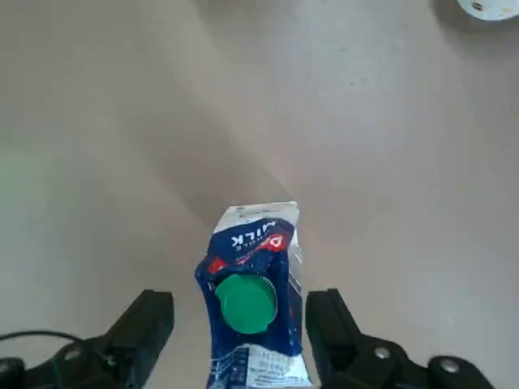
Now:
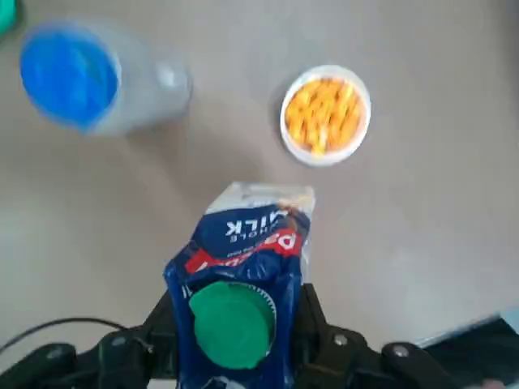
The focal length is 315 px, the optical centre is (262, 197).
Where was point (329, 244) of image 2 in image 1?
[501, 189]
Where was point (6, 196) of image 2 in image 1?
[24, 103]
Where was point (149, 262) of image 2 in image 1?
[218, 212]
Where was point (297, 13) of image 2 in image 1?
out of view
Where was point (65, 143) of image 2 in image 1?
[111, 18]
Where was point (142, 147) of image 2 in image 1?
[224, 22]
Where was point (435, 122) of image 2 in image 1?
out of view
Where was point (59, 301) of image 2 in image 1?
[84, 269]
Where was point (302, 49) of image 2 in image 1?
out of view
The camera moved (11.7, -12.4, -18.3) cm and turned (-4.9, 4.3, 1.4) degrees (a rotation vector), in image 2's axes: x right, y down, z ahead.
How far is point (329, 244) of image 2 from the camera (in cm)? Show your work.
Same point in image 1: (501, 189)
Lens distortion: small
Without the rotation = (501, 189) rotated by (4.9, -4.3, -1.4) degrees = (466, 158)
Shift in x = 466 - 329 = 137 px
Pixels from centre = 466 - 262 = 204 px
Depth = (focal length * move right - pixels from centre * move ahead) / shift = (315 * 11.7 - 204 * (-18.3)) / 137 = (3685.5 - (-3733.2)) / 137 = 7418.7 / 137 = 54.2 cm
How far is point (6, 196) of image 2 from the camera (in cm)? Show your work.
Same point in image 1: (24, 103)
Lens distortion: small
Without the rotation = (24, 103) rotated by (4.9, -4.3, -1.4) degrees = (-27, 72)
Shift in y = 72 - 196 = -124 px
Pixels from centre = 72 - 197 = -125 px
Depth = (focal length * move down - pixels from centre * move ahead) / shift = (315 * (-12.4) - (-125) * (-18.3)) / (-124) = (-3906 - 2287.5) / (-124) = -6193.5 / (-124) = 49.9 cm
